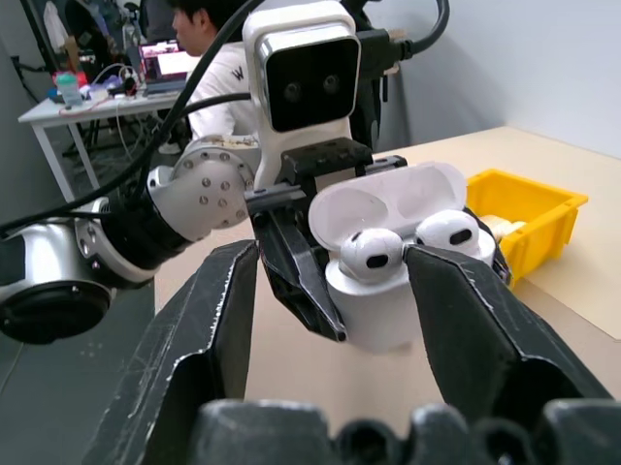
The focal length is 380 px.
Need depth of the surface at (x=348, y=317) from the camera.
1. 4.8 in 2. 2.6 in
1
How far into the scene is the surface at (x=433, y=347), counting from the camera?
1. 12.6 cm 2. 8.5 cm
2
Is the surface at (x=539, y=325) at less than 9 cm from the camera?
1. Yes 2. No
1
